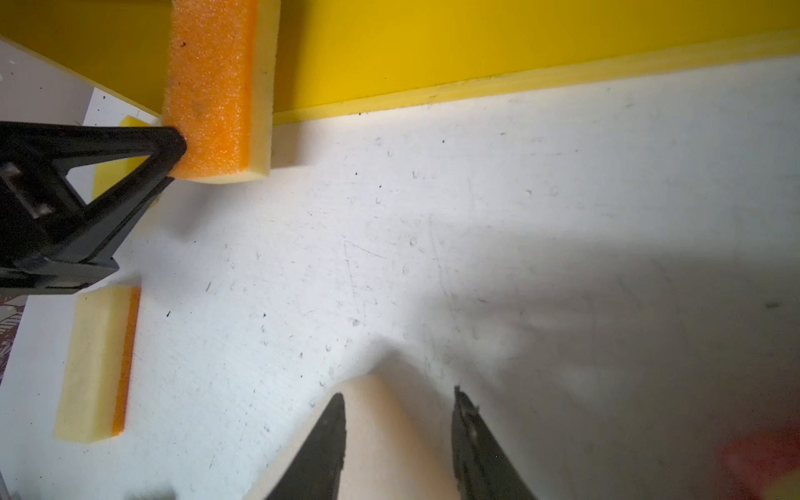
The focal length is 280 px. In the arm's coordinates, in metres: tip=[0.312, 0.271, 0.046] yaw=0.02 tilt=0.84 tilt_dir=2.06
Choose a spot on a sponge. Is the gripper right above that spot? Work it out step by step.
Sponge: at (223, 38)
Going straight down, the gripper lands at: (432, 385)
Gap right in the image ≈ -0.097 m
Gap up in the image ≈ 0.172 m
Image right, in the arm's axes = (cos(yaw), sin(yaw)) = (cos(0.02), sin(0.02)) = (1.000, 0.020)
Image up, in the arm's axes = (-sin(yaw), cos(yaw)) = (-0.020, 1.000)
Move = gap right × image right + gap up × image up = -0.097 × (1.000, 0.020) + 0.172 × (-0.020, 1.000) = (-0.100, 0.170) m
New position = tip + move = (0.312, 0.271) + (-0.100, 0.170) = (0.212, 0.441) m
Distance to move = √((-0.100)² + 0.170²) = 0.197 m
Lined up (within 0.02 m)? 0.197 ≥ 0.02, so no
